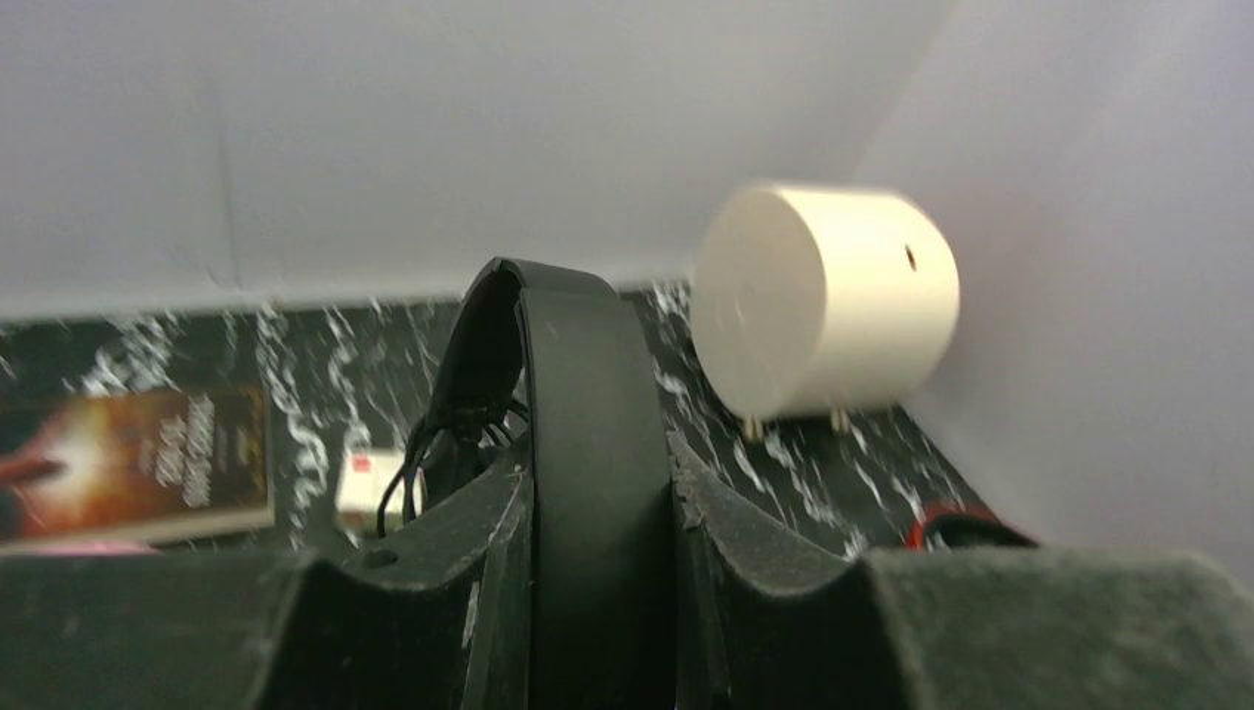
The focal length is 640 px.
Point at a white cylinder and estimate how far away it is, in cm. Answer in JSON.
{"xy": [824, 280], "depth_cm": 56.4}
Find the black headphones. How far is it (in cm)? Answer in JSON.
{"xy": [546, 318], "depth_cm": 12.2}
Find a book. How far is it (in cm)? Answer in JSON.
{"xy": [127, 466], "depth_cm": 48.5}
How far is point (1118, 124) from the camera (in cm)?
63.6
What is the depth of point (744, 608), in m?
0.064
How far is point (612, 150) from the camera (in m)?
0.735
